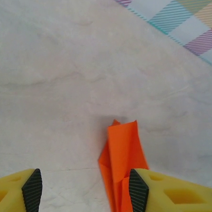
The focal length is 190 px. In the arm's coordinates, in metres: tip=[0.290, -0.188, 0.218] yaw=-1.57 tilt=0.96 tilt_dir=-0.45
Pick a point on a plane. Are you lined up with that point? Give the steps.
Plane: at (123, 152)
Spot straight below the gripper: (6, 180)
Gap right in the picture: about 0.184 m
Gap up in the picture: about 0.046 m
Picture right, in the arm's axes = (cos(yaw), sin(yaw)) = (cos(-1.57), sin(-1.57)) = (0.001, -1.000)
Picture up, in the arm's axes = (-sin(yaw), cos(yaw)) = (1.000, 0.001)
Move = gap right * picture right + gap up * picture up = 0.184 * (0.001, -1.000) + 0.046 * (1.000, 0.001) = (0.046, -0.184) m
Target = tip + move = (0.290, -0.188) + (0.046, -0.184) = (0.336, -0.372) m
Length of the move = sqrt(0.046^2 + (-0.184)^2) = 0.190 m
Lined up (within 0.02 m)? 0.190 >= 0.02, so no
